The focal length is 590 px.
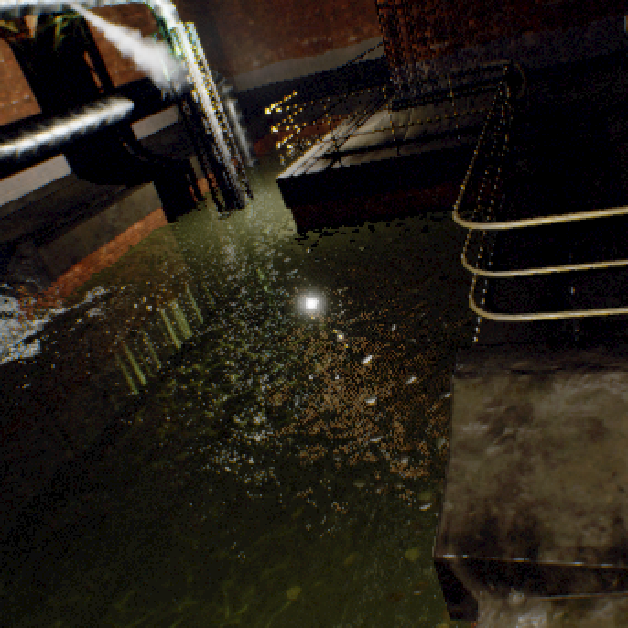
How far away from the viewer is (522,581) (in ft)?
11.0

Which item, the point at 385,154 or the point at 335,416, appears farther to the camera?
the point at 335,416

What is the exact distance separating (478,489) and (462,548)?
43 cm

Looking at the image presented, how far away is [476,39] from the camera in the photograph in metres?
12.0

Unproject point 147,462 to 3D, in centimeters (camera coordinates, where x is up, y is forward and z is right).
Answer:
(-333, 1358, -367)

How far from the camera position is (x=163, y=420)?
48.3ft

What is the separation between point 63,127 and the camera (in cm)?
1325

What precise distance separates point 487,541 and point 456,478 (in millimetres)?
510

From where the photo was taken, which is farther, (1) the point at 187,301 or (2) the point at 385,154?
(1) the point at 187,301

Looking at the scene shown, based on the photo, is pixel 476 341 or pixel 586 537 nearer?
pixel 586 537

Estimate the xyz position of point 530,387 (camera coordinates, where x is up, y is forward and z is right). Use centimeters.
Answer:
(-52, 403, 154)

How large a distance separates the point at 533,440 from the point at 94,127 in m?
13.3

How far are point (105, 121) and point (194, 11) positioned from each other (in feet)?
35.2

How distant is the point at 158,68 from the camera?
67.0ft

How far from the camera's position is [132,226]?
50.6 feet

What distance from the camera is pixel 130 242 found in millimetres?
15406

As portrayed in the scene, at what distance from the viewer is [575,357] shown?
13.4 feet

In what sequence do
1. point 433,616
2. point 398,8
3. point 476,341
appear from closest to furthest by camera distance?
1. point 476,341
2. point 433,616
3. point 398,8

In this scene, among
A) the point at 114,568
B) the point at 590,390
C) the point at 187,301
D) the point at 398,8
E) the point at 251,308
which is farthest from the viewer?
the point at 251,308

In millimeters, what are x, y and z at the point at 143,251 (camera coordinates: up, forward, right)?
(1635, 15803, -4371)

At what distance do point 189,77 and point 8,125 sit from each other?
15.2 ft

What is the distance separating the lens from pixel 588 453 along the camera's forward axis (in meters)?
3.63

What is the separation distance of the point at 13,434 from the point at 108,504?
7.67 feet
